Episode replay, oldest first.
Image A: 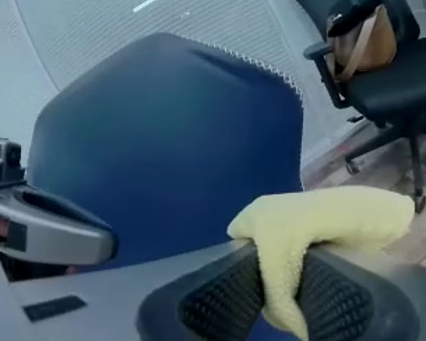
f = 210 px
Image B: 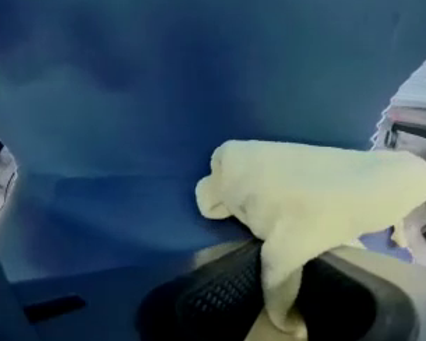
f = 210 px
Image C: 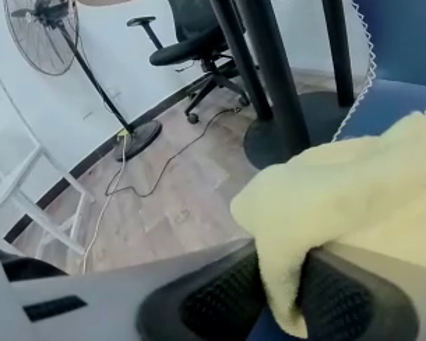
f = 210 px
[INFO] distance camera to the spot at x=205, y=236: 70.2 cm
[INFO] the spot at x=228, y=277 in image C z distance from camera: 8.7 cm
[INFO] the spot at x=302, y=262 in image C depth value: 9.6 cm
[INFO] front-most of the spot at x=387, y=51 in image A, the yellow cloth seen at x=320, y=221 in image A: The yellow cloth seen at x=320, y=221 in image A
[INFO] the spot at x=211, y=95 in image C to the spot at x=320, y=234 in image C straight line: 149.8 cm
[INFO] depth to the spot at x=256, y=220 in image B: 10.9 cm
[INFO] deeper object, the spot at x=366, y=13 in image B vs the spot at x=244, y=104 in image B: The spot at x=244, y=104 in image B
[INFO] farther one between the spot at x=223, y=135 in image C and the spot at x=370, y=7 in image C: The spot at x=223, y=135 in image C
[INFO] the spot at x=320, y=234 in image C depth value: 9.2 cm
